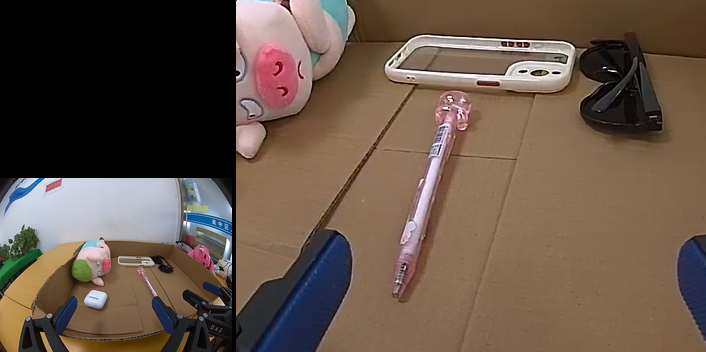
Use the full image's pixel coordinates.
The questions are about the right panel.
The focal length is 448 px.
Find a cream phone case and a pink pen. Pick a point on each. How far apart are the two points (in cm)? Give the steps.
Cream phone case: pixel (482, 63), depth ~ 37.0 cm
Pink pen: pixel (431, 183), depth ~ 23.4 cm
Offset in the image plane ~ 8.0 cm
Depth offset = 37.0 - 23.4 = 13.6 cm
Total distance = sqrt(offset in the image plane**2 + depth offset**2) = sqrt(8.0**2 + 13.6**2) = 15.8 cm
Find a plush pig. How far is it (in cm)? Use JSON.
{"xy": [257, 63], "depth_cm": 25.3}
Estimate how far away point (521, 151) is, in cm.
26.8
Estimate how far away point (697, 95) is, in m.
0.32
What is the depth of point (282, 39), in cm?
26.8
